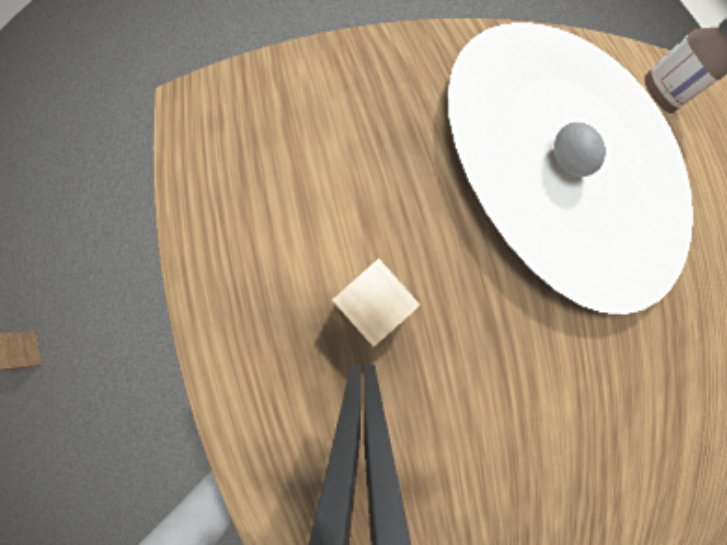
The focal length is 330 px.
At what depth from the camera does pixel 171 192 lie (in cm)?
20.2

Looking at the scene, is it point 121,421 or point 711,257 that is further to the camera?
point 121,421

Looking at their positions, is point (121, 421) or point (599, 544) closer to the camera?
point (599, 544)

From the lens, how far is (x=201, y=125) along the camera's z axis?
209 mm

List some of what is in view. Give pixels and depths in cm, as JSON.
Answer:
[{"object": "block", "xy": [376, 302], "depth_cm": 16.4}, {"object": "plate", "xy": [555, 212], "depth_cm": 20.1}, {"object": "ball", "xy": [579, 149], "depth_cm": 17.3}]

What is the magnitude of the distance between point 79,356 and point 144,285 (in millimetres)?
533

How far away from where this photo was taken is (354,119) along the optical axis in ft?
0.690

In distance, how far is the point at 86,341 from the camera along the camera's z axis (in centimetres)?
106.9

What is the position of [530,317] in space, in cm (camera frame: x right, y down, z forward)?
(11.1, 2.9, 19.7)

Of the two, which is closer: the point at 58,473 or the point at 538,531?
the point at 538,531

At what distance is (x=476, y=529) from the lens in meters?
0.178

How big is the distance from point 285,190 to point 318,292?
0.229 feet

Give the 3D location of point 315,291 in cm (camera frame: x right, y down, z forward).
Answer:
(-2.9, 1.1, 19.6)

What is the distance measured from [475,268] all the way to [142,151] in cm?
154.1

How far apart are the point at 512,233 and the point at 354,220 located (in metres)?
0.097

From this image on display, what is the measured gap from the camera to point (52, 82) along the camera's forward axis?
1.245 meters

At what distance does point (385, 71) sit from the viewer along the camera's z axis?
216mm

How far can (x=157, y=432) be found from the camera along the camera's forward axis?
103.5 centimetres
